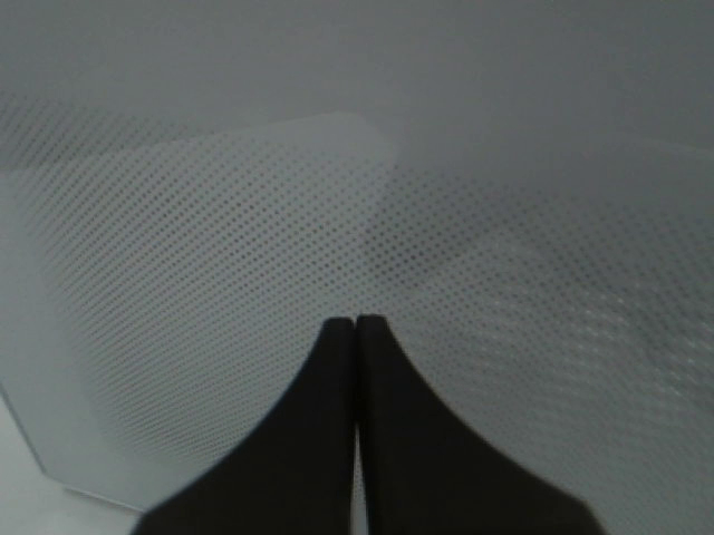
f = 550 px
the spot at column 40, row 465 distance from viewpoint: 25.9 cm
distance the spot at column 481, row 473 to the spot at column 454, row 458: 0.4 cm
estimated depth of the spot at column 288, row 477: 6.4 cm
